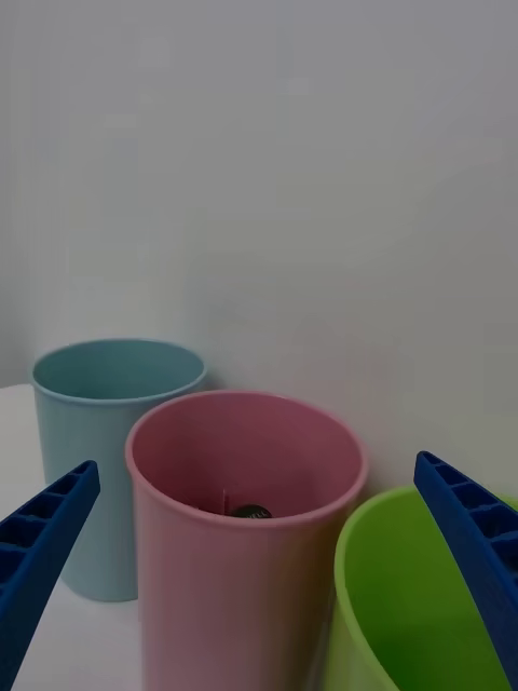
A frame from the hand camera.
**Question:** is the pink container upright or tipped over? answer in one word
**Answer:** upright

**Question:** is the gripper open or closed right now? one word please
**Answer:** open

**Question:** How much more distant from the viewpoint is the spot at pixel (146, 674) than the spot at pixel (446, 584) in mm?
**Answer:** 66

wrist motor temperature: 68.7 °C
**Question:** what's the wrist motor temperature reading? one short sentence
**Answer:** the wrist motor is at 68.7 °C.

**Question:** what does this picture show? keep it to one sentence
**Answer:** a blue gripper is in front of three round containers, one teal, one pink and one green, with a plain pale wall behind them.

**Question:** Looking at this photo, what's the depth of the pink bin near (247, 509) in mm?
**Answer:** 385

**Question:** Camera-to-spot at pixel (475, 346) range in mm?
**Answer:** 273

